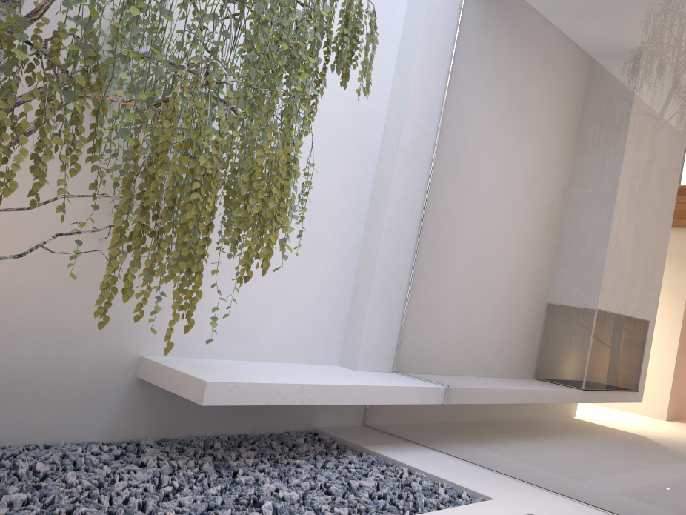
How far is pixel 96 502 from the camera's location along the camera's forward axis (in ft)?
8.15

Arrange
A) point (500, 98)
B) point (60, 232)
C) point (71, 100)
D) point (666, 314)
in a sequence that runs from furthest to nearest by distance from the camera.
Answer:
1. point (500, 98)
2. point (60, 232)
3. point (666, 314)
4. point (71, 100)

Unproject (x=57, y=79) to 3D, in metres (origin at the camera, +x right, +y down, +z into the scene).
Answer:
(-0.67, -0.42, 1.78)

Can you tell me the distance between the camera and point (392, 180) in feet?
13.0

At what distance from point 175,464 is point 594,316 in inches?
80.3

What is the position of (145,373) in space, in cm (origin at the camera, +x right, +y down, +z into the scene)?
(-89, 56, 329)

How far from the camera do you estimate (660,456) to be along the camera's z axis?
2.53 metres

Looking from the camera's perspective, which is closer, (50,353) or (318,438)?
(50,353)

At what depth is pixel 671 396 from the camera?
255cm

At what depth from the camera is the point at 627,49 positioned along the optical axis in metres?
3.10

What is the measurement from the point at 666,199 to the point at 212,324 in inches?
83.3

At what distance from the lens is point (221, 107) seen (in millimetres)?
1820

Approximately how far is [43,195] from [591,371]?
2.59 metres

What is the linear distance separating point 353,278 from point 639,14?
2.25 metres

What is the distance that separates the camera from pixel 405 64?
4084 millimetres

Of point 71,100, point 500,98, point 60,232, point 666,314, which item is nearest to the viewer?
point 71,100

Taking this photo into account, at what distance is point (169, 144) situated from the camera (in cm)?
181

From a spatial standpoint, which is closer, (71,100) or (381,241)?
(71,100)

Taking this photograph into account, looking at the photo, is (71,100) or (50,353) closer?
(71,100)

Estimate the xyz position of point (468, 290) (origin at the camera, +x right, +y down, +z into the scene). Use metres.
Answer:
(0.74, 0.20, 3.68)

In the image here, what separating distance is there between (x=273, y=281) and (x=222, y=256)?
0.33 meters

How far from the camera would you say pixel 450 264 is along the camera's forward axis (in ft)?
12.6

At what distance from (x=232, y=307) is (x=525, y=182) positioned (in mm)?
1742
